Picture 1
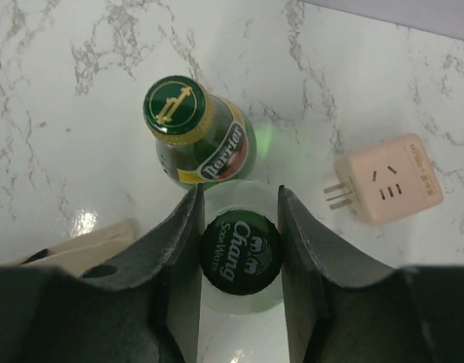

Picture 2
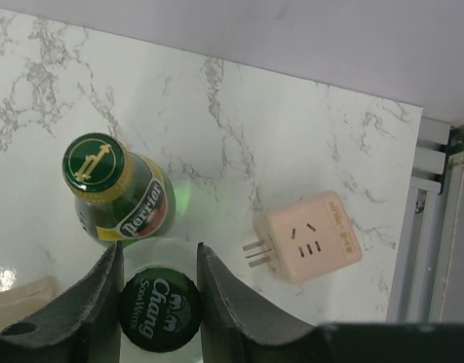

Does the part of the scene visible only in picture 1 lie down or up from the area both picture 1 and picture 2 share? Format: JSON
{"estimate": "down"}
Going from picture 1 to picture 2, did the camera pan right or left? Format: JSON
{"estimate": "right"}
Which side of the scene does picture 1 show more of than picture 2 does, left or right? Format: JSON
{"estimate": "left"}
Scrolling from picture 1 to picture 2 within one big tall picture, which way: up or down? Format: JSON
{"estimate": "up"}
